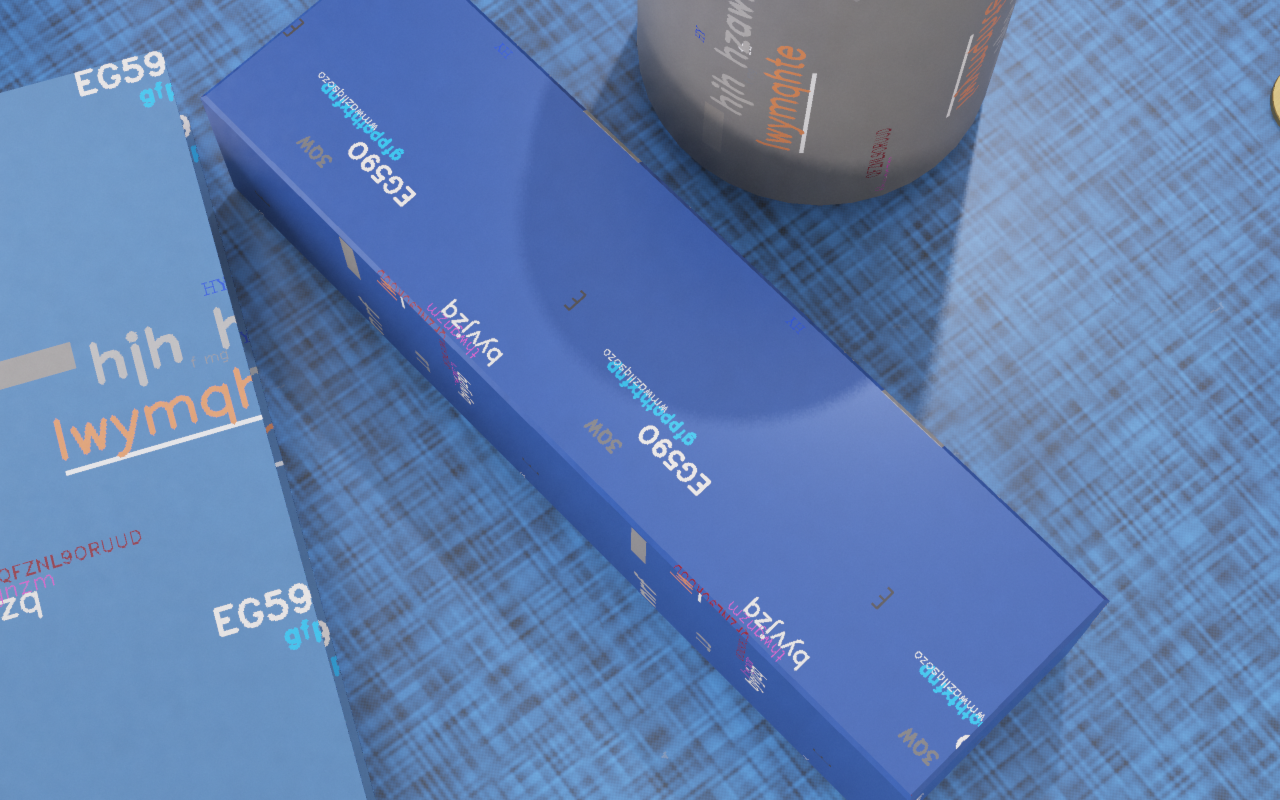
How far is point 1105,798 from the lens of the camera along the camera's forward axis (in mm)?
400

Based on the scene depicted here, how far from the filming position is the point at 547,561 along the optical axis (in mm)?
413

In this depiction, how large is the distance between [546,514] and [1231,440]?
0.417 ft

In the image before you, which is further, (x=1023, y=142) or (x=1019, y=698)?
(x=1023, y=142)

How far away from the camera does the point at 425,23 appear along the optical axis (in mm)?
406

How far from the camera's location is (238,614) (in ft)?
1.254

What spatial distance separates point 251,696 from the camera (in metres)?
0.378

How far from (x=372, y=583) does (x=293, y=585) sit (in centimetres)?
3.0

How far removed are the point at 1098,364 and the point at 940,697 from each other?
0.294 feet

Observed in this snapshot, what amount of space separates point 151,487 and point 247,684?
39mm

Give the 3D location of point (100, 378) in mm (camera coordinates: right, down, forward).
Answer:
(-93, -4, 396)

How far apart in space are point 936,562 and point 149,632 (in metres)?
0.131

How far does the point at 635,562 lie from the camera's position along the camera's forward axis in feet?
1.295

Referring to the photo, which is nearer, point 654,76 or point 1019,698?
point 1019,698

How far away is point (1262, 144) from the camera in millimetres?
442

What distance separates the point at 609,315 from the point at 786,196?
57mm

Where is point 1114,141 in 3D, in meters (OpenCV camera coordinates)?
(0.092, -0.050, 0.442)

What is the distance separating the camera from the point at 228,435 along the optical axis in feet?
1.288

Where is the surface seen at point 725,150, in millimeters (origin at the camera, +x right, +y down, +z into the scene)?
(16, -46, 420)

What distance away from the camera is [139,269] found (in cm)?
40.3

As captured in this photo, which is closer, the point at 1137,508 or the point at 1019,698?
the point at 1019,698
